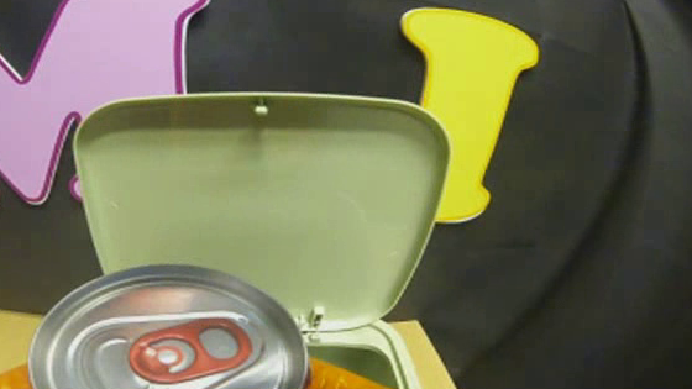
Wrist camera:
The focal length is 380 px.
Farther one, the can at (x=169, y=363) or the bin at (x=386, y=348)?
Answer:
bin
Would you say the spot at pixel (x=145, y=94) lies more than 20 cm from where the camera is?
Answer:
Yes
depth of the spot at pixel (x=388, y=195)
(Unit: centimeters) Leave out the unit.
Answer:
21.6
the spot at pixel (x=316, y=106) further than 38 cm from cam
Answer:
No
Please tell me whether the spot at pixel (x=206, y=37) or the spot at pixel (x=433, y=193) is farther from the camera.
Answer:
spot at pixel (x=206, y=37)
